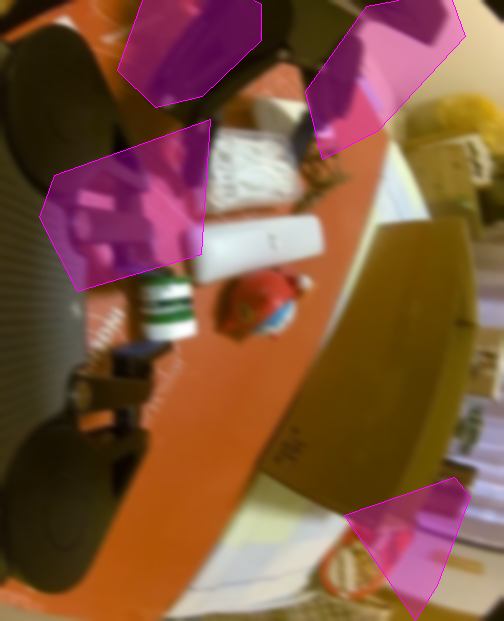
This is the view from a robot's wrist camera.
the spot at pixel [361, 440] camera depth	19.1 cm.
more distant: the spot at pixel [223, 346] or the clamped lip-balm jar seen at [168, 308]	The spot at pixel [223, 346].
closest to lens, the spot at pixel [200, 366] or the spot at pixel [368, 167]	The spot at pixel [200, 366].
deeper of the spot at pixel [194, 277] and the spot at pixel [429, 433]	The spot at pixel [429, 433].
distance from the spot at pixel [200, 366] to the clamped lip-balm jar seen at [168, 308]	7.9 cm.
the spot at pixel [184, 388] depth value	19.2 cm.
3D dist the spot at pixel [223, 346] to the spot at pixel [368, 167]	32.3 cm.
